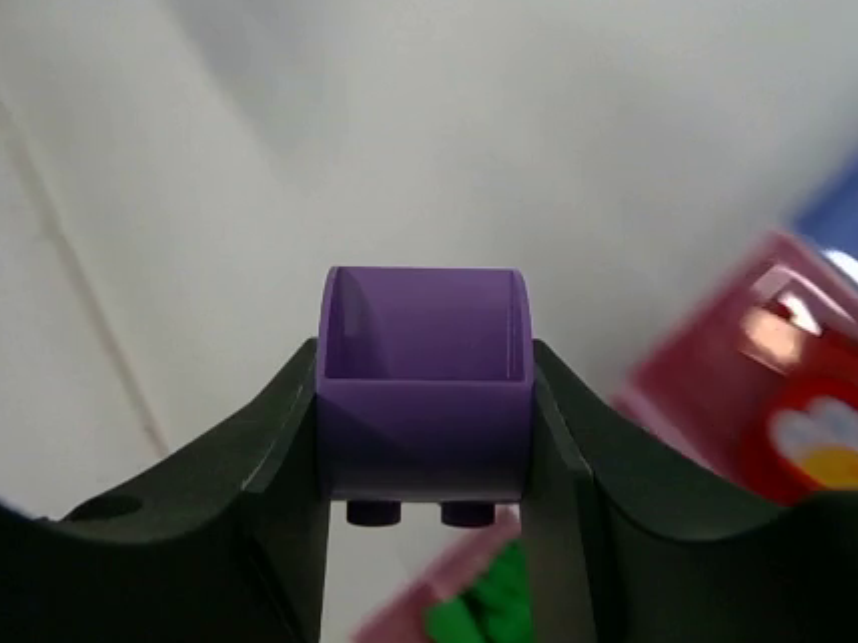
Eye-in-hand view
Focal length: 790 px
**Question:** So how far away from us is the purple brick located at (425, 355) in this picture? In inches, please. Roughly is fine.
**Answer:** 5 inches

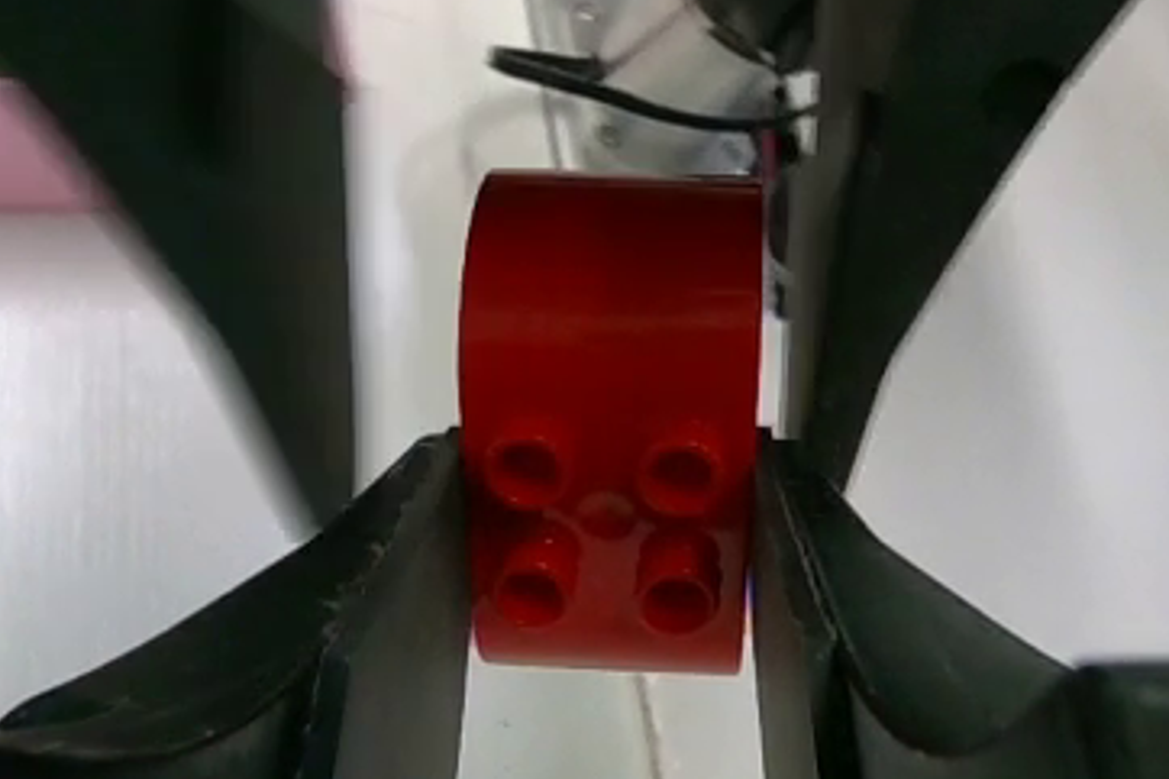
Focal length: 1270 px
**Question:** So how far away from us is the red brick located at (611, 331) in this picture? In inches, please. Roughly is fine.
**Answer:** 5 inches

